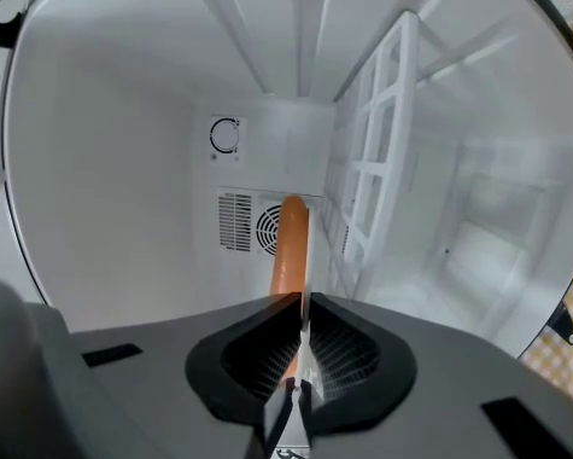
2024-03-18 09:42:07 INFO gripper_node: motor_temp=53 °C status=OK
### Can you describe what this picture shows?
A gripper with black fingertips is at an orange, rounded, elongated object in front of the open white interior of what looks like a small fridge.

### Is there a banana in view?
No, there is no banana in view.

### How far away does point (459, 215) sit from the point where this was shot? Round it.
Roughly 18 cm

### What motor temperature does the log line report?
The log line reports a motor temperature of 53 °C.

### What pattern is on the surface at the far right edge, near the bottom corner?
A checkered pattern

